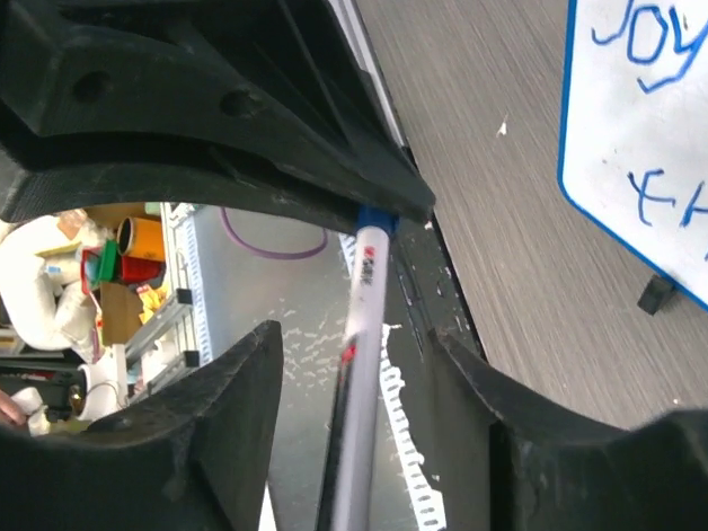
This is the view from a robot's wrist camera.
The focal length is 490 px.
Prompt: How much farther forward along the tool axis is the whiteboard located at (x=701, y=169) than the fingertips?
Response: 12.3 centimetres.

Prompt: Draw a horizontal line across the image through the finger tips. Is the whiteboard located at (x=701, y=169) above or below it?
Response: Above.

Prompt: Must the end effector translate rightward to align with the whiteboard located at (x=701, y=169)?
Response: Yes

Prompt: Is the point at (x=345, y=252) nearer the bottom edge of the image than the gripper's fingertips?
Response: No.

